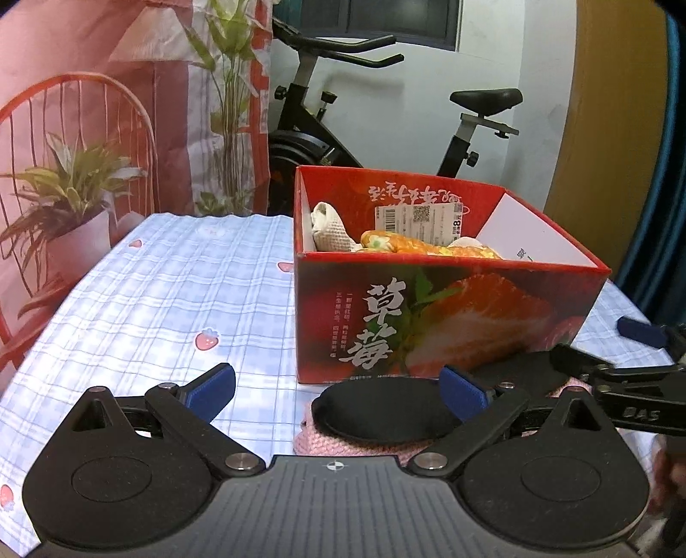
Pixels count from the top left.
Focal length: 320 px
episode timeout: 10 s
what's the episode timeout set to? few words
10 s

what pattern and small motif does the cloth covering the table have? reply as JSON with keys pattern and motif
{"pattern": "checked", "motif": "strawberries"}

the point at (356,222) vs the checked tablecloth at (172,291), which is further away
Reply in plain English.
Of the two, the point at (356,222) and the checked tablecloth at (172,291), the farther is the point at (356,222).

Tell me the distance between the camera and the strawberry box at (450,258). Reply in plain English.
Seen from the camera, the strawberry box at (450,258) lies at a depth of 20.9 centimeters.

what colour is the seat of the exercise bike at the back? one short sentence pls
The bike seat is black.

Estimate the distance from the camera to the point at (387,322). Reply in plain English.
The depth of the point at (387,322) is 23.5 centimeters.

Which is farther away in this picture, the cream cloth at (329,229) or the point at (344,111)? Reply in plain English.
Comparing the cream cloth at (329,229) with the point at (344,111), the object at greater depth is the point at (344,111).

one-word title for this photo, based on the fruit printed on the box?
Strawberry

